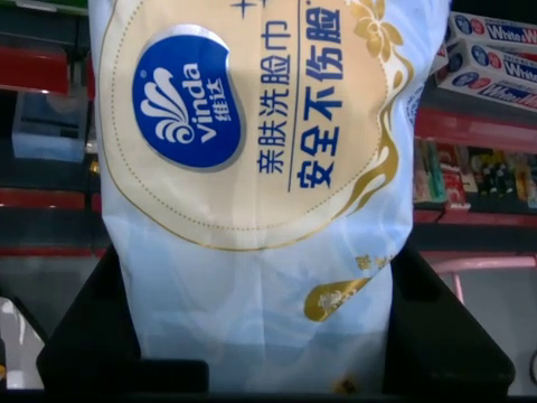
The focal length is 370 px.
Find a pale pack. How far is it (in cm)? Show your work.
Position in the image: (486, 73)
Edges: (505, 103), (518, 57)
Size in pixels = √((518 - 505)² + (103 - 57)²) = 48 px
Real size ≈ 5.5 cm
Distance = focal length · real size / size in pixels = 370 · 5.5 / 48 = 42.4 cm
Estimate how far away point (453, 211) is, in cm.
95.4
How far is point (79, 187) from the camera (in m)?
0.71
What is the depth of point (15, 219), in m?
1.03
